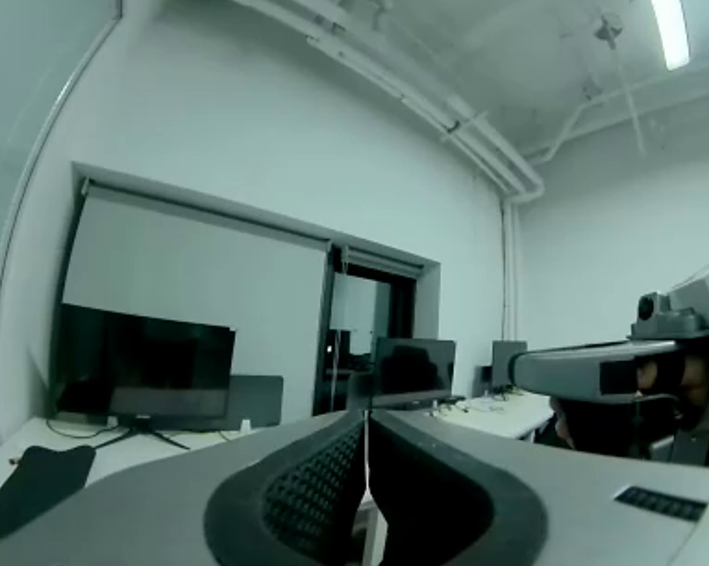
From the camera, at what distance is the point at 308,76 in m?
1.589

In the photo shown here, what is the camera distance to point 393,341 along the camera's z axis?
150.0 centimetres

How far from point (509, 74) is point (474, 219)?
57.76 inches

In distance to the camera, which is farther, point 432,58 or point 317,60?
point 432,58

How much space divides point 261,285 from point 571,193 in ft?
10.373

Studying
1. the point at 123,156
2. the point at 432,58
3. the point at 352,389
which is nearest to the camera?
the point at 123,156

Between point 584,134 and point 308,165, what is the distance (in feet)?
9.882

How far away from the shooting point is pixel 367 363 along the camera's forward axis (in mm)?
2059

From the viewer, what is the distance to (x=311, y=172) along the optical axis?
1.548m

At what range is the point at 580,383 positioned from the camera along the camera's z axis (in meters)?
0.120

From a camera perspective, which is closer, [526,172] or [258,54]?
[258,54]

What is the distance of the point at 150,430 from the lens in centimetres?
93.1

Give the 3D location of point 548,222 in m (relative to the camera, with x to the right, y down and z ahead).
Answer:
(2.146, -0.667, 2.670)

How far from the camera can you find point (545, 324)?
2564 millimetres

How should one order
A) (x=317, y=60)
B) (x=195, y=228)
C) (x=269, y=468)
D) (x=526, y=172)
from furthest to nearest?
1. (x=526, y=172)
2. (x=317, y=60)
3. (x=195, y=228)
4. (x=269, y=468)

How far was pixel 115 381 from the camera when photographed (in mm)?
808

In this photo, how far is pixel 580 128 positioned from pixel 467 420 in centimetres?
314.6

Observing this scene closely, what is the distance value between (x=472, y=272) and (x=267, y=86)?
2170 mm

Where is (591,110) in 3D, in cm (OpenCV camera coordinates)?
(251.8, -185.8, 213.2)

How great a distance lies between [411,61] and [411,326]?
1948 millimetres

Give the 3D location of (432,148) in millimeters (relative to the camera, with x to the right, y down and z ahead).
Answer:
(676, -1181, 2255)

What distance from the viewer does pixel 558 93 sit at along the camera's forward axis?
6.965 feet

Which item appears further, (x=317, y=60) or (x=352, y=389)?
(x=317, y=60)
